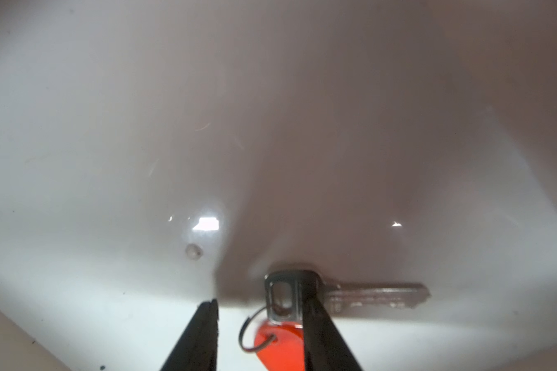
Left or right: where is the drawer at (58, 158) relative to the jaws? Left.
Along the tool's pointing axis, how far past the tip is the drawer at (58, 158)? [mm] 20 millimetres.
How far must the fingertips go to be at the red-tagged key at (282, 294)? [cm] 1.1 centimetres.
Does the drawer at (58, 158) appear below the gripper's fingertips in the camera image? No.
